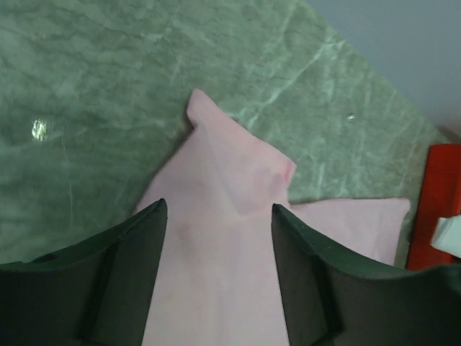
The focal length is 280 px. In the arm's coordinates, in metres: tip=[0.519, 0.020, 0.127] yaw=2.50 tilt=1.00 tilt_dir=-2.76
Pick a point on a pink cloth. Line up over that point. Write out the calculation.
Pink cloth: at (217, 295)
Going straight down, the gripper lands at: (144, 187)
Error right in the image ≈ 0.079 m
Error up in the image ≈ -0.119 m
Image right, in the arm's axes = (cos(yaw), sin(yaw)) = (cos(2.50), sin(2.50)) = (-0.801, 0.598)
Image up, in the arm's axes = (-sin(yaw), cos(yaw)) = (-0.598, -0.801)
Move = error right × image right + error up × image up = 0.079 × (-0.801, 0.598) + (-0.119) × (-0.598, -0.801) = (0.008, 0.143) m
Goal = tip + move = (0.519, 0.020) + (0.008, 0.143) = (0.527, 0.163) m
Length of the move = √(0.008² + 0.143²) = 0.143 m
Lined up before moving (within 0.02 m)? 0.143 ≥ 0.02, so no
